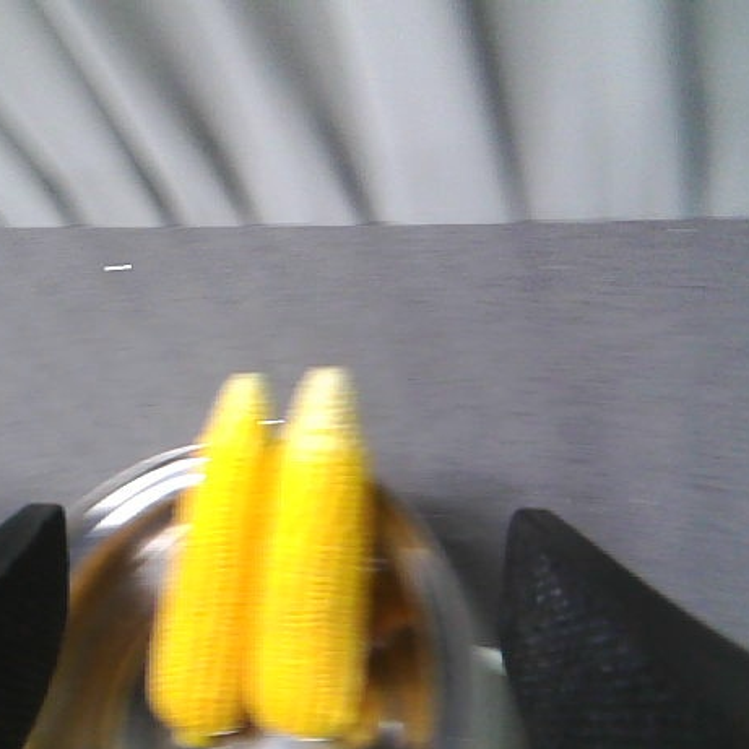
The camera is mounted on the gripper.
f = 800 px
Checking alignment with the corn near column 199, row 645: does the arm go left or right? left
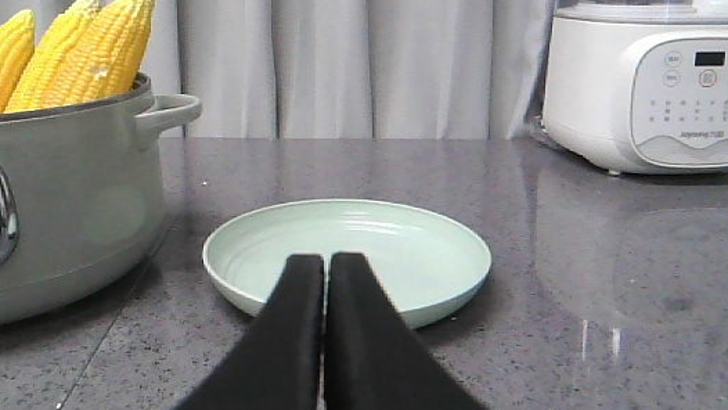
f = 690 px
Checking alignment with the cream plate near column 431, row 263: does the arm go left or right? right
